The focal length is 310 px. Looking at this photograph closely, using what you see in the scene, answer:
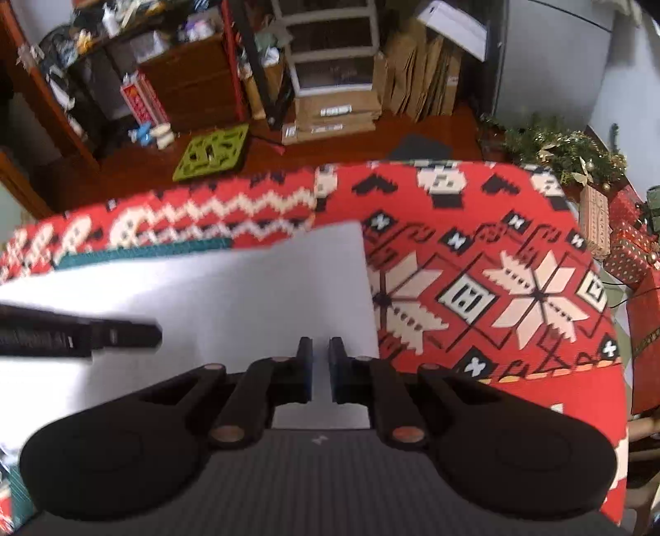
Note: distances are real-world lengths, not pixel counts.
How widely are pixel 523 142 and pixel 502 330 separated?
1036mm

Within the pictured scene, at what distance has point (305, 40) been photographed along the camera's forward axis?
1137mm

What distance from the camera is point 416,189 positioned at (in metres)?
0.270

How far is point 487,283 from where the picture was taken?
208mm

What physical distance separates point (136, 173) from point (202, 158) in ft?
1.650

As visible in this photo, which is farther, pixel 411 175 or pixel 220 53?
pixel 220 53

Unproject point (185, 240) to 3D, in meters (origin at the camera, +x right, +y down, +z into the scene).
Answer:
(-0.137, -0.031, 0.292)

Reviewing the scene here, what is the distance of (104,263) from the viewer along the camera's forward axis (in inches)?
10.58

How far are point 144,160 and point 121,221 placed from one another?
4.438 feet

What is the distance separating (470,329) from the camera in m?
0.193

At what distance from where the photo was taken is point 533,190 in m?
0.244

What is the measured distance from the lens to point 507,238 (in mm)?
224

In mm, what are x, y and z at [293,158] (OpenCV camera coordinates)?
(-98, -431, 1114)

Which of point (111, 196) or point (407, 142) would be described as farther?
point (111, 196)

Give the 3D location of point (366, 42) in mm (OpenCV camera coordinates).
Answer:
(220, -1064, 1124)

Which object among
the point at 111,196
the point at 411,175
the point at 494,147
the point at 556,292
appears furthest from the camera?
the point at 111,196

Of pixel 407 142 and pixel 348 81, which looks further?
pixel 348 81

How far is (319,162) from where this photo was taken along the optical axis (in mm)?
1079

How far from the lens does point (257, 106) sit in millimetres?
1243

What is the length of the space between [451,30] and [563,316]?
110.0 centimetres

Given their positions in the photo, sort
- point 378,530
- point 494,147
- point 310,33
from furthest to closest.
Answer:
1. point 310,33
2. point 494,147
3. point 378,530

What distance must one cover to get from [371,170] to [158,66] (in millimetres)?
1445

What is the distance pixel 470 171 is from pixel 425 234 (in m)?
0.098
